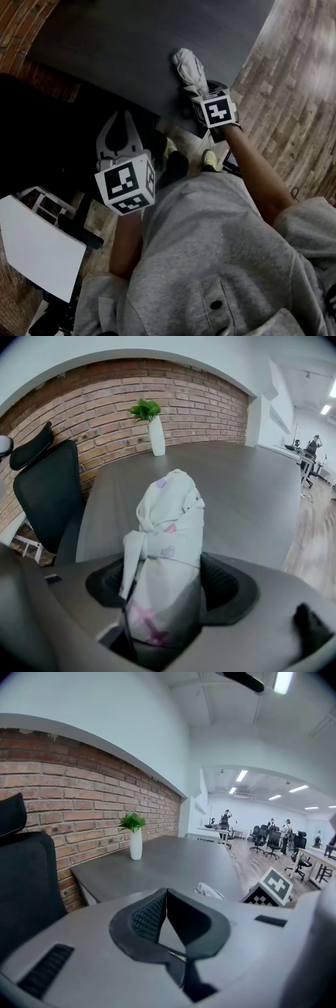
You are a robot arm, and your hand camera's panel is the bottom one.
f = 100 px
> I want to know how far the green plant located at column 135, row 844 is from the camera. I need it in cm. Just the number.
57.2
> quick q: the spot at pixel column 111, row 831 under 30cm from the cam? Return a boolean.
False
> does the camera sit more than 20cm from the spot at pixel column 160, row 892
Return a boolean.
False
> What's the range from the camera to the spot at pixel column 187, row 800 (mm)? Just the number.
1853
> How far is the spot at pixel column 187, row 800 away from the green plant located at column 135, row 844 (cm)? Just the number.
162.6
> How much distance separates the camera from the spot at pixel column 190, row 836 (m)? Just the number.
1.845
